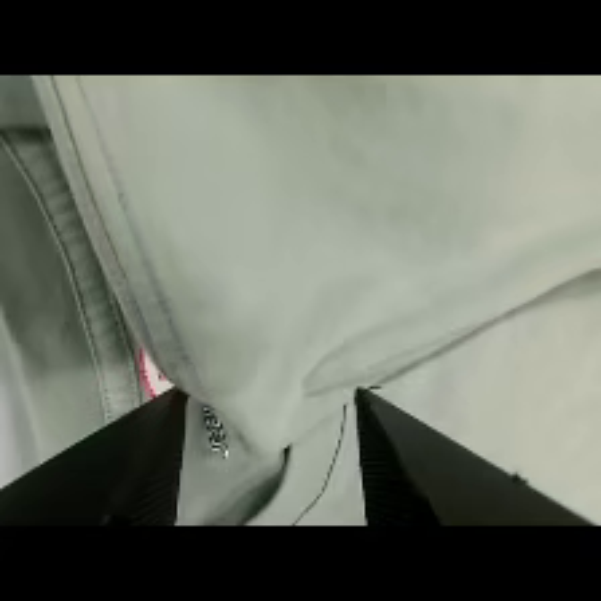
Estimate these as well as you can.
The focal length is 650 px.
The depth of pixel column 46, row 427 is 18cm.
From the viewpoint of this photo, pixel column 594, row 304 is 32cm away.
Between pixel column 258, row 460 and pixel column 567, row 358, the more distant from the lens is pixel column 567, row 358.
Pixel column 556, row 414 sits 32cm from the camera.
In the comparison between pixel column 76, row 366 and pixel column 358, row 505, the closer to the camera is pixel column 76, row 366.
